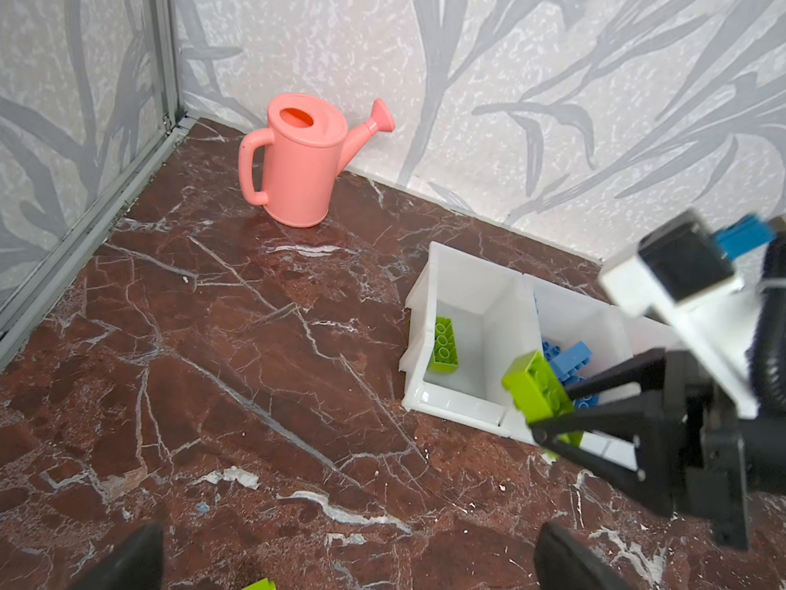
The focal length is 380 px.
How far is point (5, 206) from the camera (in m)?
0.376
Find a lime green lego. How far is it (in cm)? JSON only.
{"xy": [530, 382], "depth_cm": 25.1}
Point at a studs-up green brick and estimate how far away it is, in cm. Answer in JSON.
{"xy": [445, 352], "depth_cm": 43.6}
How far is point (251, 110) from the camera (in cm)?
60.1
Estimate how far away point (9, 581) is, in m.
0.259
